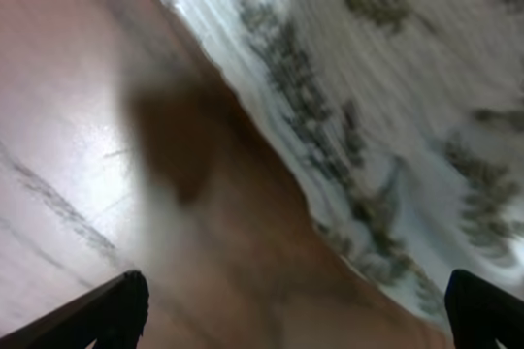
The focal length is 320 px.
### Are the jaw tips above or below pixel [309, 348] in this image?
Above.

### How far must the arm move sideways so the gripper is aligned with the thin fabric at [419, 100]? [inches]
1.6 inches to the right.

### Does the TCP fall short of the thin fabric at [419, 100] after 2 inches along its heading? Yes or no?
No.

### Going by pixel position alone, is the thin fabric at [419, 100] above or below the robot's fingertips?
Above.

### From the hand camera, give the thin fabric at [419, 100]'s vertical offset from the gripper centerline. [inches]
2.0 inches up.

